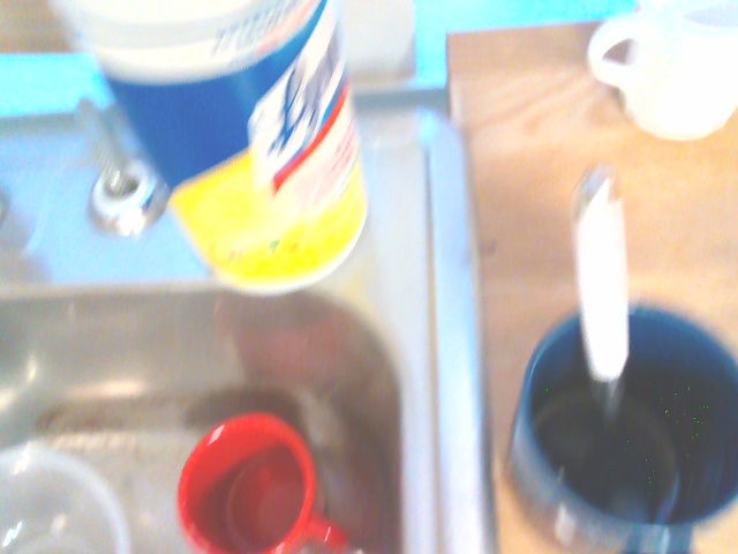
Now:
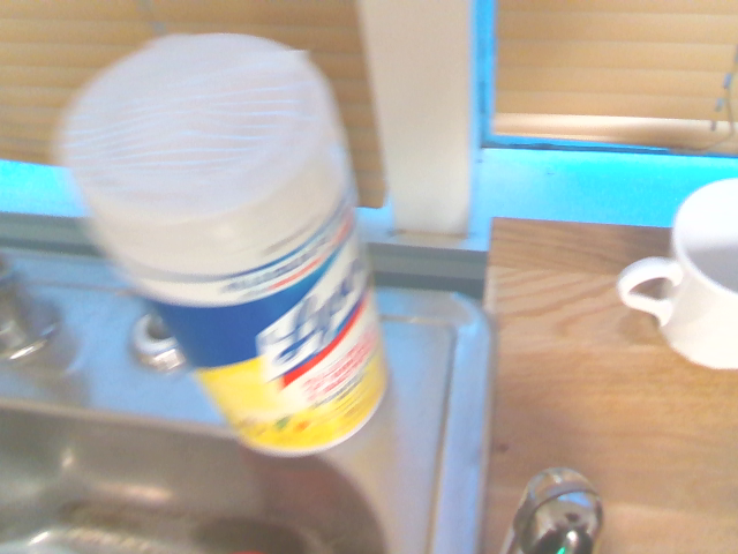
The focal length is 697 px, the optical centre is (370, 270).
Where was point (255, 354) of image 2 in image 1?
[247, 144]
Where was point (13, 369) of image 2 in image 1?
out of view
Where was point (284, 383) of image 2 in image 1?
[277, 185]
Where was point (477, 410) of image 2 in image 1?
[463, 216]
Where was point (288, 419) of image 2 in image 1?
[282, 238]
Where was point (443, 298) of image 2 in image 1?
[407, 120]
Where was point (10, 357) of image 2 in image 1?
out of view
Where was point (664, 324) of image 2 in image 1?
[631, 100]
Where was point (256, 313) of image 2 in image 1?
[246, 87]
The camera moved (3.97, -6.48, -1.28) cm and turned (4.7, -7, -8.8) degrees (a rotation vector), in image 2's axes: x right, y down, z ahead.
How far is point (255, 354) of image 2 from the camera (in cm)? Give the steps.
Match in image 1: (247, 144)
Lens distortion: small
Without the rotation = (247, 144) rotated by (-4.7, 7, 8.8) degrees = (350, 193)
Parallax in y = 193 - 354 = -161 px
Pixels from centre = 193 - 270 = -77 px
Depth = (focal length · move down - pixels from centre · move ahead) / parallax = (697 · (-6.48) - (-77) · (-1.28)) / (-161) = (-4516.56 - 98.56) / (-161) = -4615.12 / (-161) = 28.7 cm
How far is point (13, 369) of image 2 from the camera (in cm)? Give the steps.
Match in image 1: out of view, so can't triangulate
Depth ≈ 44.2 cm
